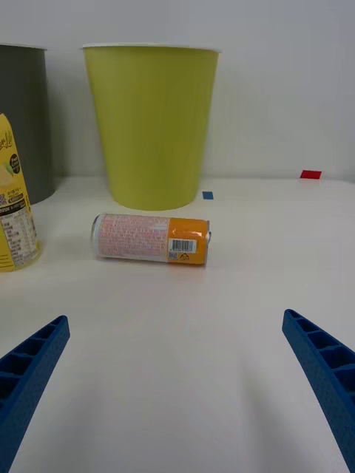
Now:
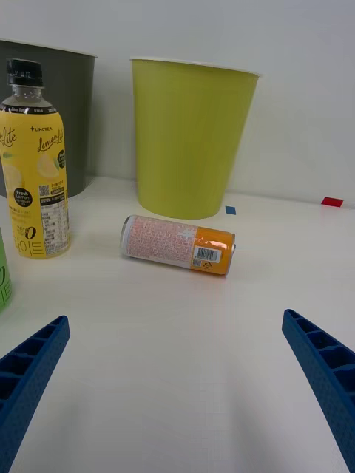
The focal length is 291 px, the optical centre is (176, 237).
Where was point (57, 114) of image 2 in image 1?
[2, 115]
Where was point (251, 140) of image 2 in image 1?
[220, 120]
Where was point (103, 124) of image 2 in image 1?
[66, 121]
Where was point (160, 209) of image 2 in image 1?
[133, 203]
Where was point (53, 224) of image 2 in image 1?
[17, 233]
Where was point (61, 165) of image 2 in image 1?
[16, 171]
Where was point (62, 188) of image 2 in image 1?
[21, 195]
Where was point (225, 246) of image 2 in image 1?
[200, 235]
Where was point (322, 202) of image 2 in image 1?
[301, 177]
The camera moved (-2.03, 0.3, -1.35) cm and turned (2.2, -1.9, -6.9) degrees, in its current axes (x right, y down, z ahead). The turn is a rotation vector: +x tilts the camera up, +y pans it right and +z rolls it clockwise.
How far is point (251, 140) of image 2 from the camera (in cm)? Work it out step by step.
Match in image 1: (220, 120)
Lens distortion: small
With the camera's turn undone = (220, 120) rotated by (-2.2, 1.9, 6.9) degrees = (242, 139)
Shift in x = 242 − 251 = -9 px, too small to triangulate
Depth ≈ 59.4 cm
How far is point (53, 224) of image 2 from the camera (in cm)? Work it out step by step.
Match in image 1: (17, 233)
Lens distortion: small
With the camera's turn undone = (17, 233) rotated by (-2.2, 1.9, 6.9) degrees = (30, 226)
Shift in x = 30 − 53 = -23 px
Pixels from centre = 30 − 176 = -146 px
Depth = (focal length × move right − pixels from centre × move ahead) / shift = (291 × (-2.03) − (-146) × (-1.35)) / (-23) = (-590.73 − 197.1) / (-23) = -787.83 / (-23) = 34.3 cm
